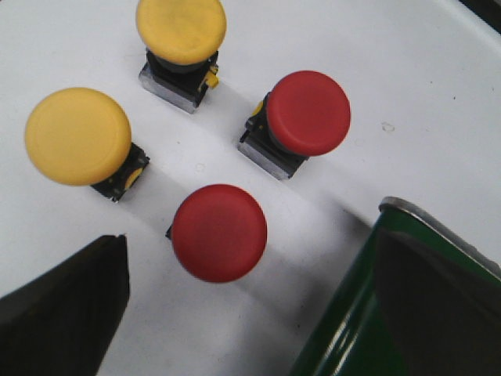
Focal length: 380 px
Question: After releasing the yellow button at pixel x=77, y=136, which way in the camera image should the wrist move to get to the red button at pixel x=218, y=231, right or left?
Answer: Right

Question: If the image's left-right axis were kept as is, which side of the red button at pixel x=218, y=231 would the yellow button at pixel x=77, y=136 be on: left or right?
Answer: Left

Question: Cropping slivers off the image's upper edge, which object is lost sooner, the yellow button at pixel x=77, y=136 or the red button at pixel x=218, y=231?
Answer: The yellow button

